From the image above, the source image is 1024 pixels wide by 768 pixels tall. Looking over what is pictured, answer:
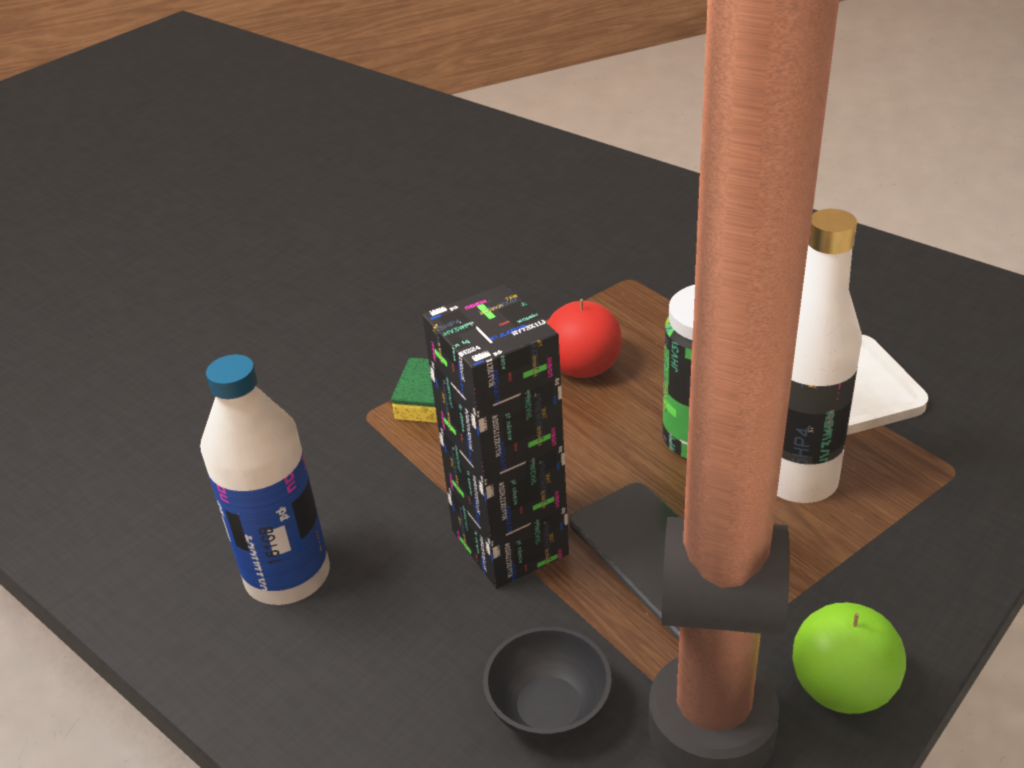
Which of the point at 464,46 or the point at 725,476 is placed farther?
the point at 464,46

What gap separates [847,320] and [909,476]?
17.6cm

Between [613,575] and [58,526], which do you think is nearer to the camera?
[613,575]

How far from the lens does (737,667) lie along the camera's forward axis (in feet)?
2.06

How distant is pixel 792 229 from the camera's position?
1.435 ft

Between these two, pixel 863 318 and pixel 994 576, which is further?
pixel 863 318

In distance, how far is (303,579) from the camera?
31.52 inches

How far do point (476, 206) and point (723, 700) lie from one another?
727 mm

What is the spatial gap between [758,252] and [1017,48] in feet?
10.59

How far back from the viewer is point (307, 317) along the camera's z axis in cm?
109.3

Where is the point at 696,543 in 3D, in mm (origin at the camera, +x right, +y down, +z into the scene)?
(95, 82, 573)

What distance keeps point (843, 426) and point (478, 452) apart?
0.918 feet

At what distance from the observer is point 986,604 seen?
767 millimetres

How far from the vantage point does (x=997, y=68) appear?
3.12 metres

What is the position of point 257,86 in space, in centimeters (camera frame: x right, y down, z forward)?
(-35.2, -41.2, 154.3)

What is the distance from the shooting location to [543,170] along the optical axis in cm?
129.8

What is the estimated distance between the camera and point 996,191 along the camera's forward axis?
260.2 centimetres
